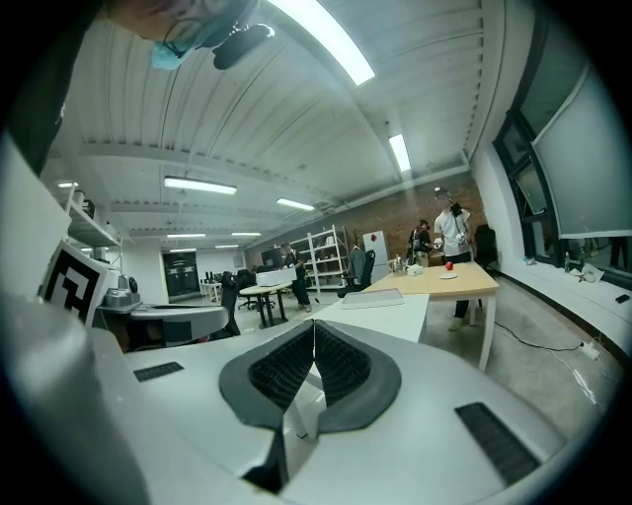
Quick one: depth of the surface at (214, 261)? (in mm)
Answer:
5382 mm
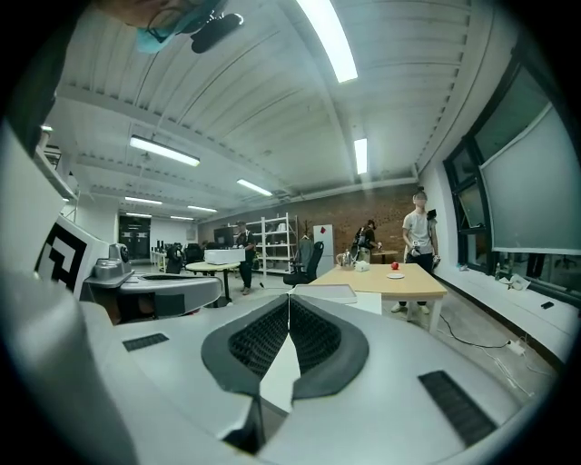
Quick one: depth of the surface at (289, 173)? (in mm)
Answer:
3387 mm
